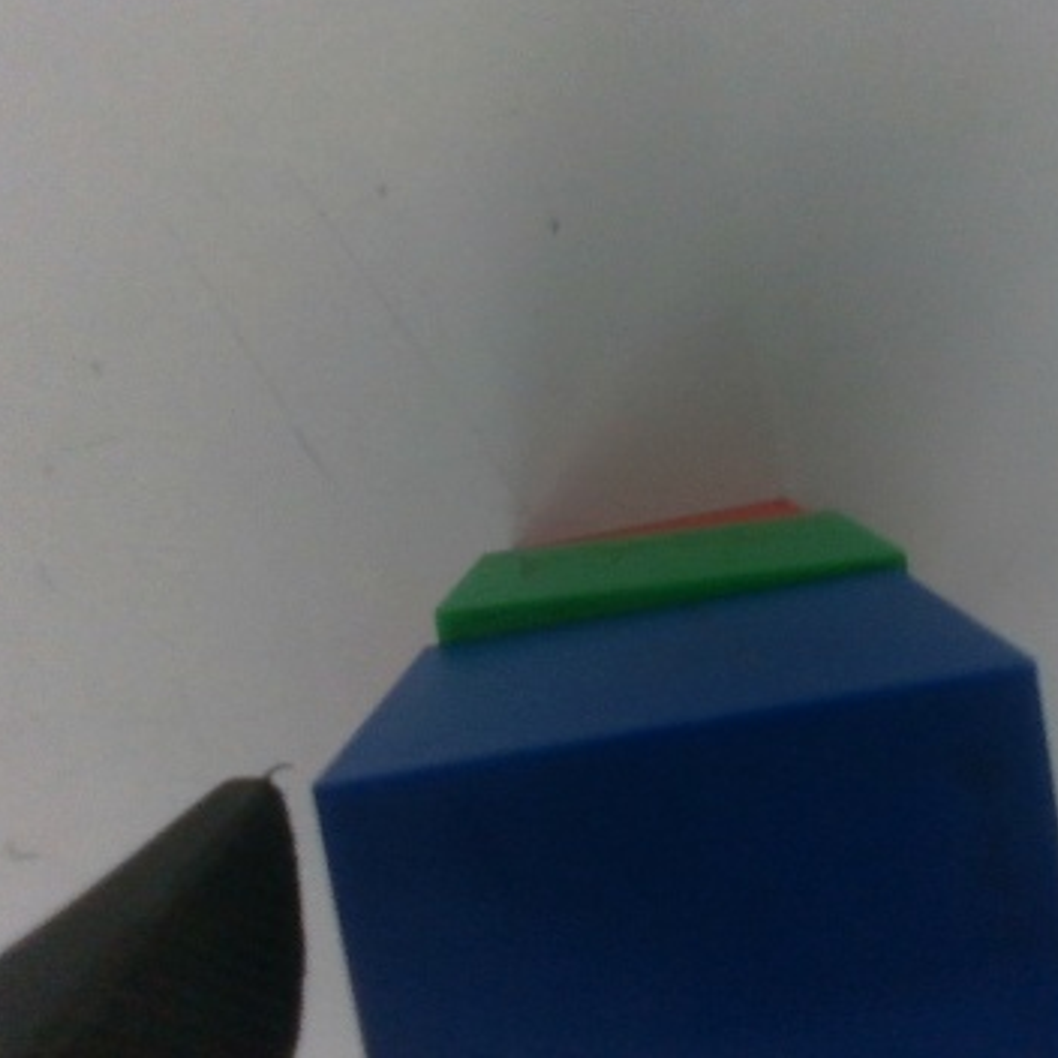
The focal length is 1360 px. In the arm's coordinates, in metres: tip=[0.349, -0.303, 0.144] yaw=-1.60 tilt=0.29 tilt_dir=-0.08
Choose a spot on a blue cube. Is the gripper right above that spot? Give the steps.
Blue cube: at (698, 849)
Where the gripper would land: (709, 850)
Gap right in the image ≈ -0.001 m
Gap up in the image ≈ 0.001 m
Image right, in the arm's axes = (cos(yaw), sin(yaw)) = (cos(-1.60), sin(-1.60)) = (-0.029, -1.000)
Image up, in the arm's axes = (-sin(yaw), cos(yaw)) = (1.000, -0.029)
Move = gap right × image right + gap up × image up = -0.001 × (-0.029, -1.000) + 0.001 × (1.000, -0.029) = (0.001, 0.001) m
Goal = tip + move = (0.349, -0.303) + (0.001, 0.001) = (0.350, -0.302) m
Distance to move = √(0.001² + 0.001²) = 0.001 m
Lined up (within 0.02 m)? 0.001 < 0.02, so yes
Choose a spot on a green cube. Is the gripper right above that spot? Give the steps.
Green cube: at (668, 578)
Where the gripper would land: (709, 850)
Gap right in the image ≈ -0.001 m
Gap up in the image ≈ 0.015 m
Image right, in the arm's axes = (cos(yaw), sin(yaw)) = (cos(-1.60), sin(-1.60)) = (-0.029, -1.000)
Image up, in the arm's axes = (-sin(yaw), cos(yaw)) = (1.000, -0.029)
Move = gap right × image right + gap up × image up = -0.001 × (-0.029, -1.000) + 0.015 × (1.000, -0.029) = (0.015, 0.001) m
Goal = tip + move = (0.349, -0.303) + (0.015, 0.001) = (0.364, -0.302) m
Distance to move = √(0.015² + 0.001²) = 0.015 m
Lined up (within 0.02 m)? 0.015 < 0.02, so yes
